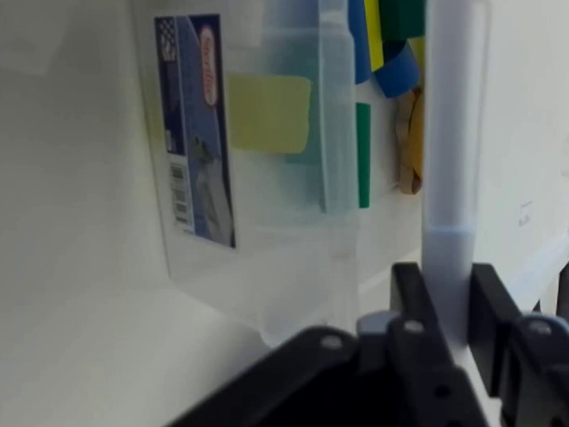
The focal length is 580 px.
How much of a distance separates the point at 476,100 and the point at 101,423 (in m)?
0.201

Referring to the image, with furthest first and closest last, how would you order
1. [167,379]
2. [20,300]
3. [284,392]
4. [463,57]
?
[167,379] > [20,300] > [463,57] > [284,392]

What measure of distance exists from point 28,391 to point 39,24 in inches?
5.23

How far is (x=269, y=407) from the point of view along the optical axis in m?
0.098

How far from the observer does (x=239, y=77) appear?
8.58 inches

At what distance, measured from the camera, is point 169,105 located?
243mm

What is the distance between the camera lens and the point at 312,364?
4.37 inches

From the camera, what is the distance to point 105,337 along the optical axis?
0.811 ft

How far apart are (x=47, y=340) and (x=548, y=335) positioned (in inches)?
7.18

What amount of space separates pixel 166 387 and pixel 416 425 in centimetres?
21.0

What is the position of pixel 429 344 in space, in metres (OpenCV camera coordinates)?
(0.030, 0.027, 0.118)

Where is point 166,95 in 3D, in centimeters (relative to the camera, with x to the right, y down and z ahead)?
(-4.7, -4.8, 24.3)

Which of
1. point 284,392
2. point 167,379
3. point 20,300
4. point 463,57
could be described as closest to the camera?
point 284,392

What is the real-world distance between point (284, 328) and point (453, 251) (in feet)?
0.355

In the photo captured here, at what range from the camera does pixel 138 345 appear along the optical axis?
0.857 ft

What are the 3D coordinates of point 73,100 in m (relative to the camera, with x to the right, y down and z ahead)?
(-0.078, -0.042, 0.225)

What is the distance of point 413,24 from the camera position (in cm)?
37.6

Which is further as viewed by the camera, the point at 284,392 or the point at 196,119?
the point at 196,119

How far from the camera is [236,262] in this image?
9.50 inches

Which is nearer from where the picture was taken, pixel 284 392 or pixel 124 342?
pixel 284 392

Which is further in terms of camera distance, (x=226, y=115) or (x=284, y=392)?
(x=226, y=115)

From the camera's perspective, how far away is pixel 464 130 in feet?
0.488

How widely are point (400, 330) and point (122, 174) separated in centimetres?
15.8
